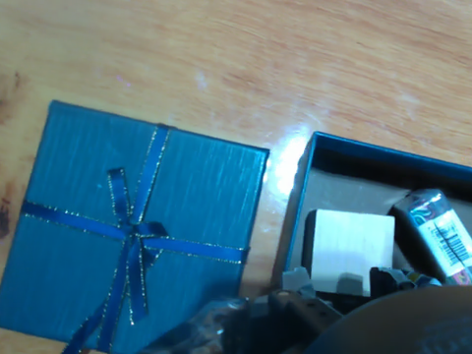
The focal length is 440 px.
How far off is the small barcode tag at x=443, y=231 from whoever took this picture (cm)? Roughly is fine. 27 centimetres.
